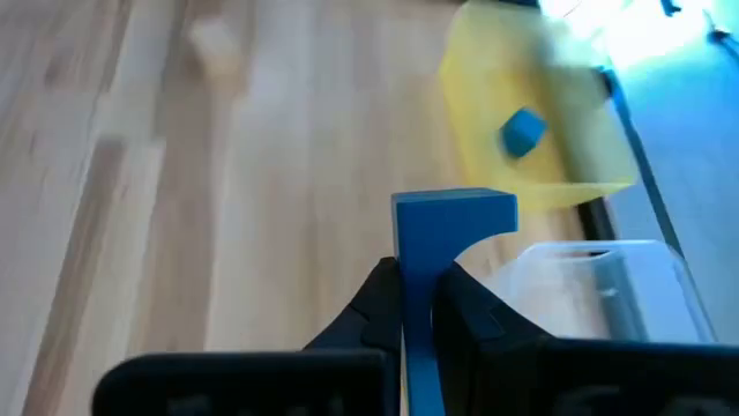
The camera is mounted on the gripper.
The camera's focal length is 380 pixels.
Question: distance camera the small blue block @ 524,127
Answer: 0.35 metres

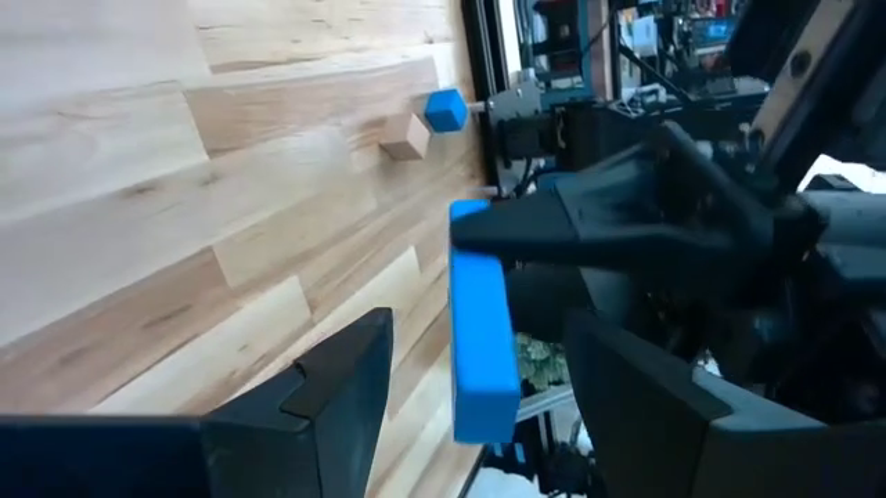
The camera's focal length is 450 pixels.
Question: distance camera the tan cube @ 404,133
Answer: 0.38 metres

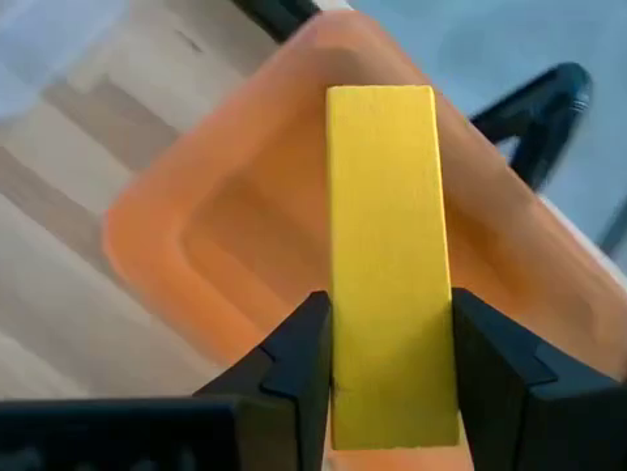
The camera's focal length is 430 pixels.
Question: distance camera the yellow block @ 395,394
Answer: 0.09 metres

